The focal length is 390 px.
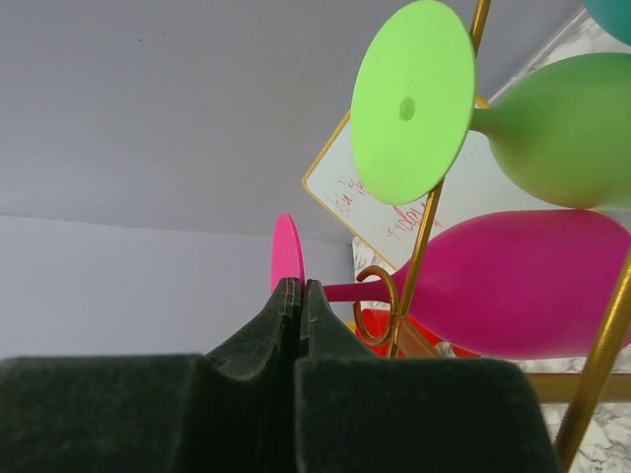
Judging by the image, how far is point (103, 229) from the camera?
0.891m

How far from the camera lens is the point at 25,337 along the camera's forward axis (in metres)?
0.755

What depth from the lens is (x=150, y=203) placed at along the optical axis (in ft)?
2.682

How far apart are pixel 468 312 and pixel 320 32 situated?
0.414m

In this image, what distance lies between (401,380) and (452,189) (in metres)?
0.462

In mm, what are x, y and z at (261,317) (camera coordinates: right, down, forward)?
(-15, 21, 102)

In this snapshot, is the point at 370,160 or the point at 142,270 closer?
the point at 370,160

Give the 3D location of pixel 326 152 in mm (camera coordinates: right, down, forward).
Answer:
(12, -126, 559)

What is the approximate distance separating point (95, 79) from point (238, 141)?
0.724 feet

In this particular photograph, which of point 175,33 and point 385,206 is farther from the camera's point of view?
point 385,206

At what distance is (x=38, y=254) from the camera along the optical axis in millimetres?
823

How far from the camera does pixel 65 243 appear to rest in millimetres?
851

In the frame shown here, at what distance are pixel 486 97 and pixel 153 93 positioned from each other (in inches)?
19.32

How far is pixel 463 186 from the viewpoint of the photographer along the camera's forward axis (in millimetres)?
448

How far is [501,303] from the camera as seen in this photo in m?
0.171

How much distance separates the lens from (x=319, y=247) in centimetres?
106.9

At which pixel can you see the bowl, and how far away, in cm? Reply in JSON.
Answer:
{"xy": [523, 281], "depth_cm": 17.0}

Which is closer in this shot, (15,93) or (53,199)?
(15,93)
